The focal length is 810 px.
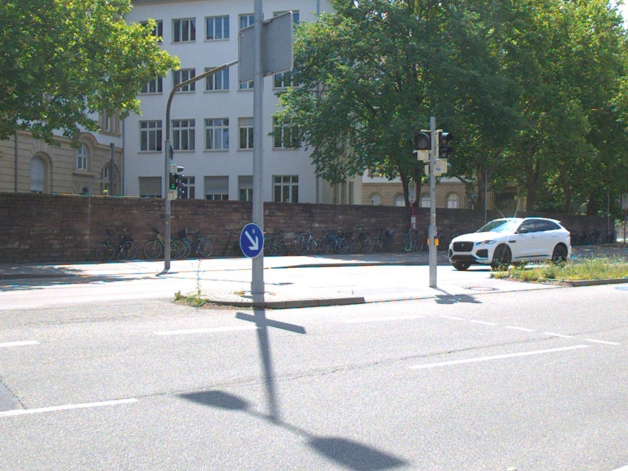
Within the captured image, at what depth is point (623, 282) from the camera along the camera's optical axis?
61.9 feet

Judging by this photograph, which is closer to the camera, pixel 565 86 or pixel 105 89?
pixel 105 89

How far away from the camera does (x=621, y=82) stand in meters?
48.5

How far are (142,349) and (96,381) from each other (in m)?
1.69

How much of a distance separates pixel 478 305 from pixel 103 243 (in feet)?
62.4

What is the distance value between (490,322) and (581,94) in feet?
130

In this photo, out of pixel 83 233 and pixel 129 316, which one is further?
pixel 83 233

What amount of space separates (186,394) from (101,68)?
18.8m

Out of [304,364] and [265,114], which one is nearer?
[304,364]

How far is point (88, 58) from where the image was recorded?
27423mm

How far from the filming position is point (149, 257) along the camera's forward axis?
31.4 metres

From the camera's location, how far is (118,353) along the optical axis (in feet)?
29.3

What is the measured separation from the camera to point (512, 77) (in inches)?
1701

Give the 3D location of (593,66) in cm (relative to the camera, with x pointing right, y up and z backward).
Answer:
(1601, 920, -4581)

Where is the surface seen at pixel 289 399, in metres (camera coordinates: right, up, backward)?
(-0.21, -1.38, -7.18)

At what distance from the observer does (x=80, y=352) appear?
8.99m

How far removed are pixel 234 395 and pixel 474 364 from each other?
2.96 meters

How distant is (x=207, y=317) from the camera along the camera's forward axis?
1212cm

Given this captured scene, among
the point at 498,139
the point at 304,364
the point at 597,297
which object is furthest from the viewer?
the point at 498,139

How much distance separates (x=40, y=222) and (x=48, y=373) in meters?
21.9

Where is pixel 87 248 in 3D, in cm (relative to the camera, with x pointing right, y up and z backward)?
(-830, -44, -2978)

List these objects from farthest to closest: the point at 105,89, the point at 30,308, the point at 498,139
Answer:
the point at 498,139 → the point at 105,89 → the point at 30,308

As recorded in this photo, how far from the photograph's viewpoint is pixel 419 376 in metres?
8.03
